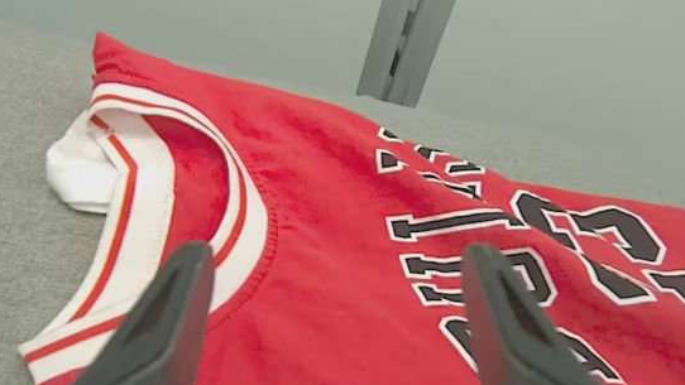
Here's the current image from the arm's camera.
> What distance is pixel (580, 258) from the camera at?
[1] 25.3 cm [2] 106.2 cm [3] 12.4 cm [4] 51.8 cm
1
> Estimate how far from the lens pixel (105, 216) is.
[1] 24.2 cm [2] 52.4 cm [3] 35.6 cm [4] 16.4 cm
1
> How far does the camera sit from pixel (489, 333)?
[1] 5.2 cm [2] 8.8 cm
2
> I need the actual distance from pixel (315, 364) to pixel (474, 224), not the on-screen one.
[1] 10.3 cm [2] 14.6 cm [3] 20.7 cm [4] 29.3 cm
1
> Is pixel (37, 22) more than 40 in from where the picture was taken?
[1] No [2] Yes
1
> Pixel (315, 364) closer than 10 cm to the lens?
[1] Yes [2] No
2
